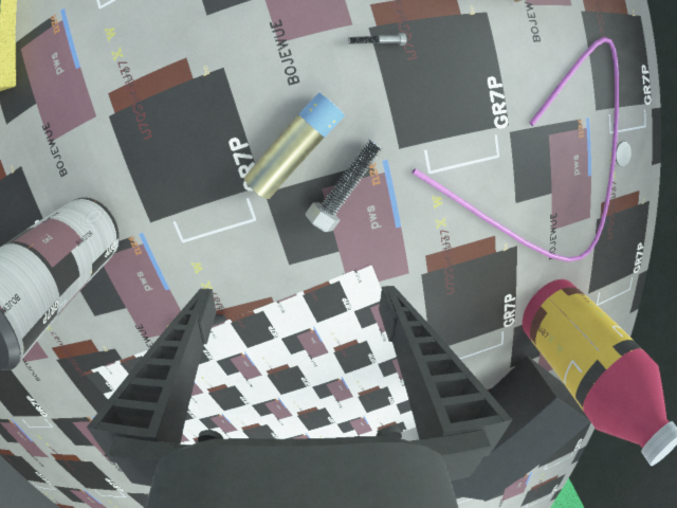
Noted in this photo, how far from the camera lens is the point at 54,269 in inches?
5.84

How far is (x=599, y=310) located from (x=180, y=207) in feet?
1.099

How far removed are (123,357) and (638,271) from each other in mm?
536

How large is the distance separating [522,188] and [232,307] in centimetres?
24.1

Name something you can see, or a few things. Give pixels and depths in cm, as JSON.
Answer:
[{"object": "can", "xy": [30, 282], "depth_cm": 12.9}, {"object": "bottle", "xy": [601, 367], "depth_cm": 20.3}, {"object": "battery", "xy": [293, 146], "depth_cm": 20.0}, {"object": "bolt", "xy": [330, 206], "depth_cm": 22.5}]

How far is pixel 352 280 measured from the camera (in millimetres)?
266

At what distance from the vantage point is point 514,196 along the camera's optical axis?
0.826 ft

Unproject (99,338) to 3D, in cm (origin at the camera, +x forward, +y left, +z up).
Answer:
(26.6, 21.1, -7.6)

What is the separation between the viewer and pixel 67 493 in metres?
0.401

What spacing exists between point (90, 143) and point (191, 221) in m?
0.094

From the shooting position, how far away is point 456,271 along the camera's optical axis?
27.4 cm

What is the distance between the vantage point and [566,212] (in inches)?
10.36

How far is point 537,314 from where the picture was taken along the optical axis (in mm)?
282

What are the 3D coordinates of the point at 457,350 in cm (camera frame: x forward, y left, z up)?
(31.1, -11.0, -8.8)

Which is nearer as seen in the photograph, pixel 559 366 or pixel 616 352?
pixel 616 352

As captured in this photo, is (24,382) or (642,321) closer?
(24,382)

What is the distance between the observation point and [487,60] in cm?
20.7

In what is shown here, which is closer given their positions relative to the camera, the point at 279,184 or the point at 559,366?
the point at 279,184
